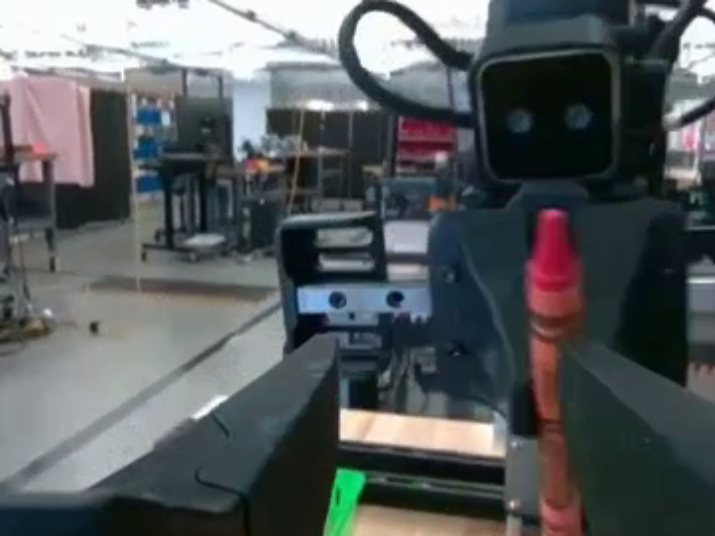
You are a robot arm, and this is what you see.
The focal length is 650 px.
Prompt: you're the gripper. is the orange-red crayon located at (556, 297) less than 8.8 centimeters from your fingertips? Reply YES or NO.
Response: YES

